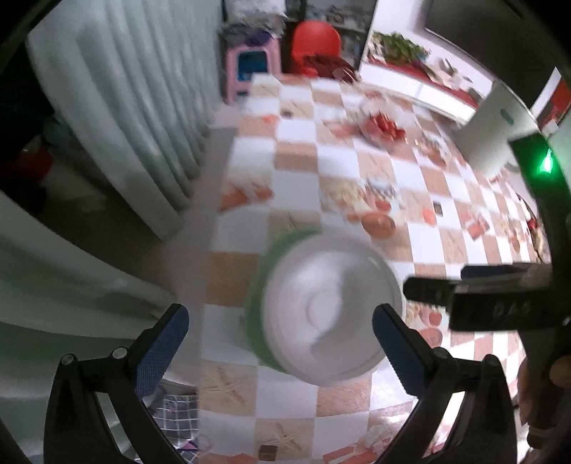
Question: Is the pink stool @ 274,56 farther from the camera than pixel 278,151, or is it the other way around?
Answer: pink stool @ 274,56

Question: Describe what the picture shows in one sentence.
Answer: A gripper with dark fingers is positioned over a white dish with a green one behind it, on a table with a checked, patterned cloth, and a grey curtain hangs on the left.

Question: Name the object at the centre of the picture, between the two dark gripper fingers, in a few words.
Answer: A white bowl

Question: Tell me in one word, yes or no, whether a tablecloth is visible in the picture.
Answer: Yes

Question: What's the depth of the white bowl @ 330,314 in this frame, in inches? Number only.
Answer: 8.1

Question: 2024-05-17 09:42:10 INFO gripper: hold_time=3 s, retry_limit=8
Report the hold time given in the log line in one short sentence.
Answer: The hold time is 3 s.

